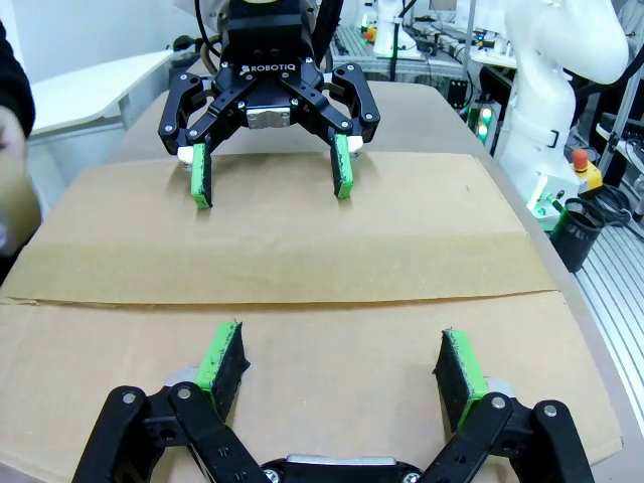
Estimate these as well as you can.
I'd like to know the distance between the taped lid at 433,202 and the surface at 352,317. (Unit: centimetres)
11.0cm.
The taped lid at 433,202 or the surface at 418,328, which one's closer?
The surface at 418,328.
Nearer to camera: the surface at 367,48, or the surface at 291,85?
The surface at 291,85.
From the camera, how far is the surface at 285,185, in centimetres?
24.7cm.
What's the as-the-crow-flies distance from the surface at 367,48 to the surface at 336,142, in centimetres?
158.4cm.
